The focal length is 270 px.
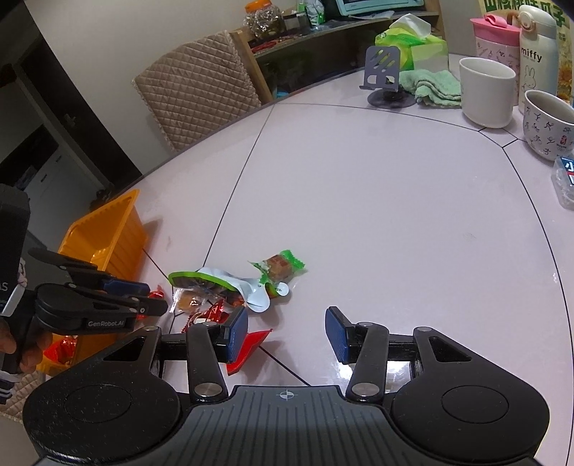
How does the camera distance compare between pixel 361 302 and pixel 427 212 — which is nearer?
pixel 361 302

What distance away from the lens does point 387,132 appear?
32.4cm

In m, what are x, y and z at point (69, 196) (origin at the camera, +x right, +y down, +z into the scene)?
(-2.183, -0.515, 1.983)

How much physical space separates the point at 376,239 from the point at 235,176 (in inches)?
9.12

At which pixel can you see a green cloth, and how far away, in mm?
(434, 88), 306 mm

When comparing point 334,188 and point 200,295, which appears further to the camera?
point 334,188

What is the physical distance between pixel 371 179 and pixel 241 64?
2.977ft

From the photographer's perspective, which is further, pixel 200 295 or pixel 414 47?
pixel 414 47

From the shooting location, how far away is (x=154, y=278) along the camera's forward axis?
12.30 inches

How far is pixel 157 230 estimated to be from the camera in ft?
1.227

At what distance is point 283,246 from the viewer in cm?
27.0

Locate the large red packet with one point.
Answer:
(248, 347)

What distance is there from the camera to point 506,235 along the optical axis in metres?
0.186

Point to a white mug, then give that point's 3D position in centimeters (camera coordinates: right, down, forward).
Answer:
(486, 91), at (24.8, -19.5, 22.1)

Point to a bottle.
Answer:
(539, 57)

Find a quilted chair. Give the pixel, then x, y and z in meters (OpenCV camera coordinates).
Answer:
(194, 97), at (-0.373, -0.605, 0.910)

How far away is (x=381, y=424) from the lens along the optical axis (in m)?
0.045

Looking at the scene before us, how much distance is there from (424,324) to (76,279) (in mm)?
308

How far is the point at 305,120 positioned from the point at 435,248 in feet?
1.017

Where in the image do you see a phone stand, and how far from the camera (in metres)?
[385, 79], 0.326 metres

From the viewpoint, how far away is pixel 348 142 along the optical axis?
338 mm

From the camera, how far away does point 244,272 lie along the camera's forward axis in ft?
0.880

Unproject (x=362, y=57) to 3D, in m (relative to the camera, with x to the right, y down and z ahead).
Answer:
(0.350, -0.889, 0.985)
